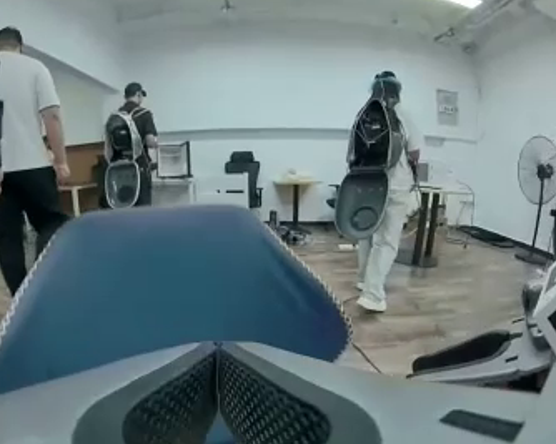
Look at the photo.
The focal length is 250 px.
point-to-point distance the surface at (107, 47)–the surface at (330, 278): 3.6 m
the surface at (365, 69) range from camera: 3.2 m
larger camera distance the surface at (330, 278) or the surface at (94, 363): the surface at (330, 278)
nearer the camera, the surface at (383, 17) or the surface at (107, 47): the surface at (107, 47)
